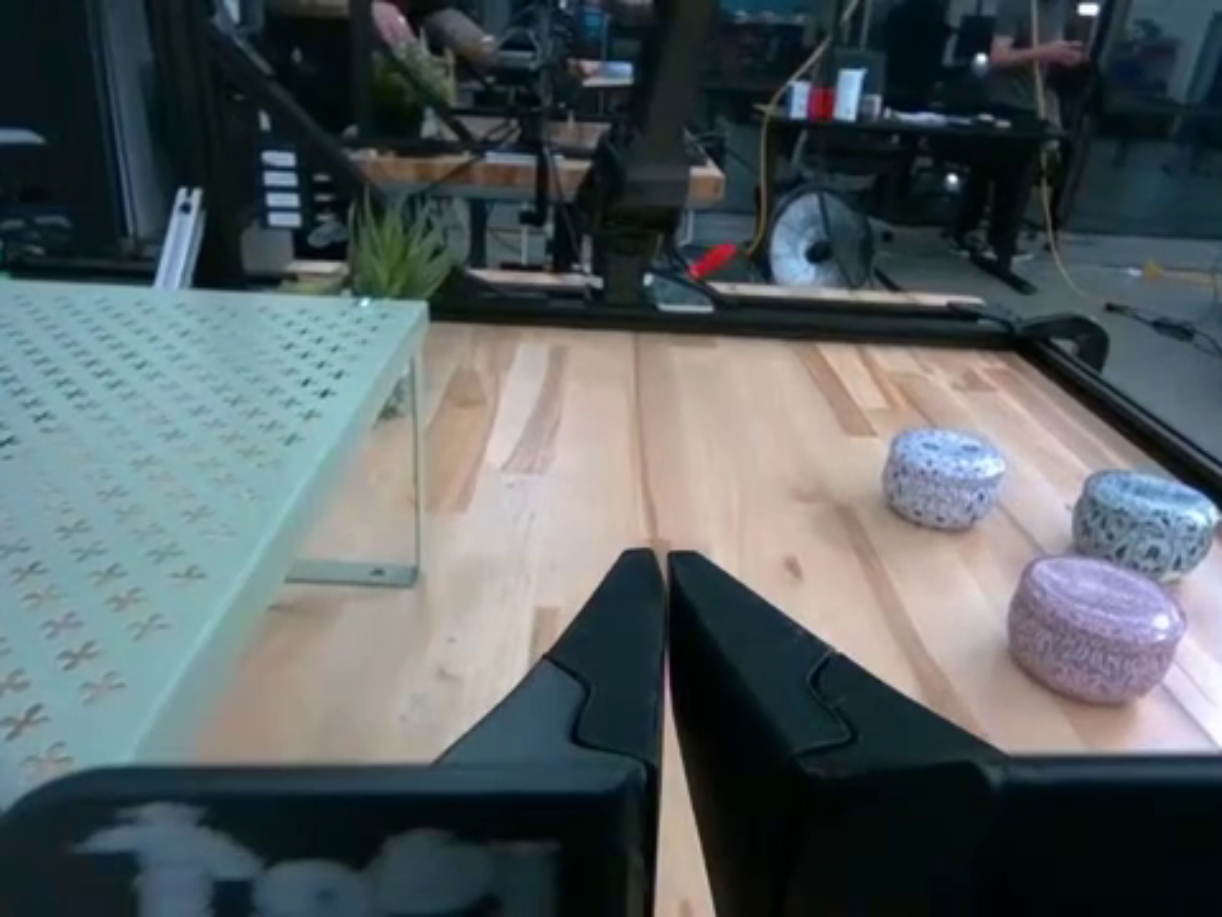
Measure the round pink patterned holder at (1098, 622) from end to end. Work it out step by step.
Actual size ≈ 6.0 cm
Edges: (1069, 696), (1115, 566)
Size in the image = √((1115 − 1069)² + (696 − 566)²) = 138 px
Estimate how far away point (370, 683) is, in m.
0.333
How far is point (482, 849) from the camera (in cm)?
3.4
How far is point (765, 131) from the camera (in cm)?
394.2
